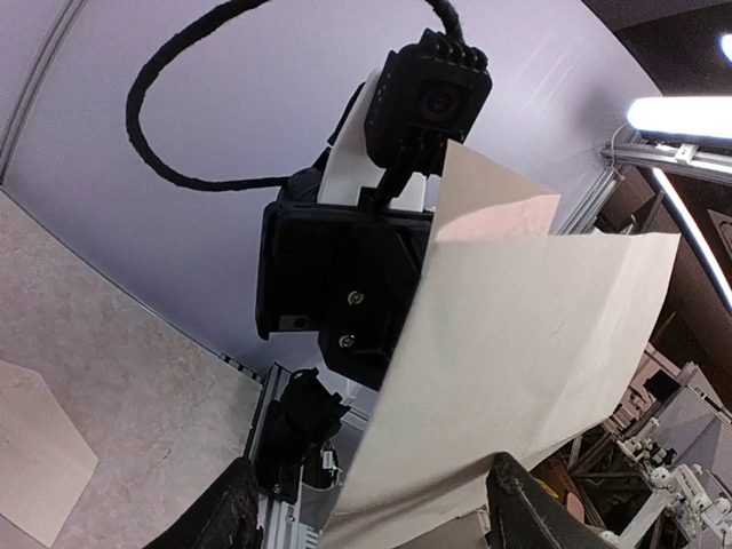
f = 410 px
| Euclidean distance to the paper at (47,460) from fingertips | 41.7cm. |
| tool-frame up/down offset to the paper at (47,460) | Down: 21.7cm. |
